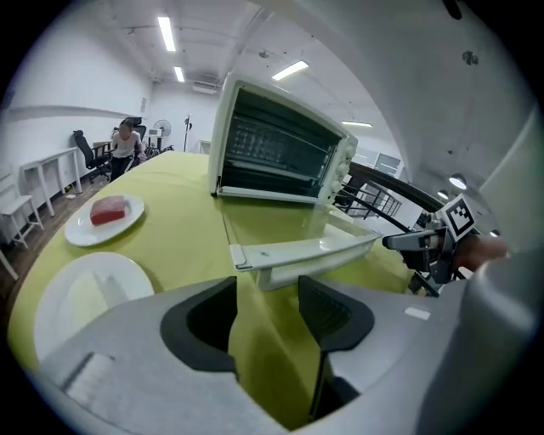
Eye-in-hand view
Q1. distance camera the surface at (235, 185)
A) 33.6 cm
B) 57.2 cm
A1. A) 33.6 cm

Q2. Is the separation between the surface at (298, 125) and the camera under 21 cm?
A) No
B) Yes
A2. A) No

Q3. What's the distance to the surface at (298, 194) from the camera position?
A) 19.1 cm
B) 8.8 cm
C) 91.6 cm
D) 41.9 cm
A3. D) 41.9 cm

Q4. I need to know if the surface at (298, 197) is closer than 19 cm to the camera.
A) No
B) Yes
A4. A) No

